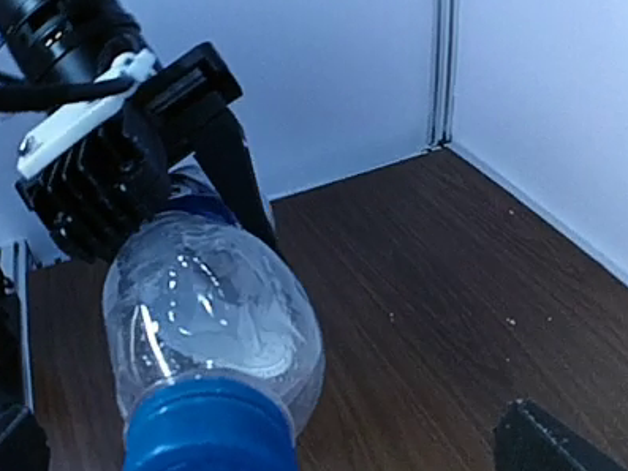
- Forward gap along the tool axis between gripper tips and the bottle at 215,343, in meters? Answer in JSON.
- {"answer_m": 0.019}
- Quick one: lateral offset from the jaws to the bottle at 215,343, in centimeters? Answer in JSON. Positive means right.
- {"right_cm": -1.2}
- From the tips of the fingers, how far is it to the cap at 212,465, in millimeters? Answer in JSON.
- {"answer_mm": 23}
